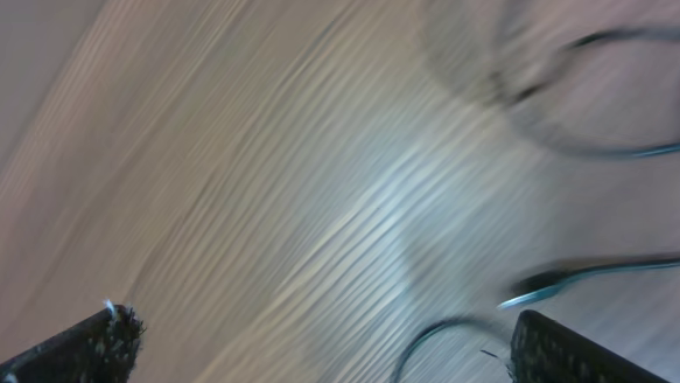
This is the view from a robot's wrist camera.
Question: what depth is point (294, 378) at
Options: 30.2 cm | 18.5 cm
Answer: 30.2 cm

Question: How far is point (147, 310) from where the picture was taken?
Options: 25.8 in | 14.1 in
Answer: 14.1 in

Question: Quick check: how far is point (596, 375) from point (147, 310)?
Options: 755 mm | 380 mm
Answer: 380 mm

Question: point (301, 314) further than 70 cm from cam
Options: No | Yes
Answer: No

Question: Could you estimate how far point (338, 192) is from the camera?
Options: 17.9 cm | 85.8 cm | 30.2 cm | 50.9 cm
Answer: 30.2 cm

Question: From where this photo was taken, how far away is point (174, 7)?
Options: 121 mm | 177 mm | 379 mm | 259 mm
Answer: 379 mm

